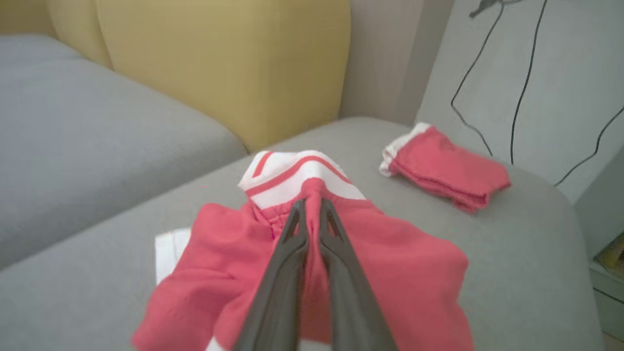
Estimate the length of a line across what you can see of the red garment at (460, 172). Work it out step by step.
Actual size ≈ 15.7 cm
Endpoints: (391, 142), (499, 190)
Apparent size = √((499 - 391)² + (190 - 142)²) = 118 px
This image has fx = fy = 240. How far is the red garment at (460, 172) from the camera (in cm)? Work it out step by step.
Distance = focal length · actual size / apparent size = 240 · 15.7 / 118 = 31.9 cm
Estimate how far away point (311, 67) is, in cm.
52.4
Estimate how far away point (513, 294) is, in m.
0.233
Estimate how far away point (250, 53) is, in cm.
48.6
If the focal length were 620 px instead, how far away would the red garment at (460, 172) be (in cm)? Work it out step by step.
Distance = focal length · actual size / apparent size = 620 · 15.7 / 118 = 82.5 cm
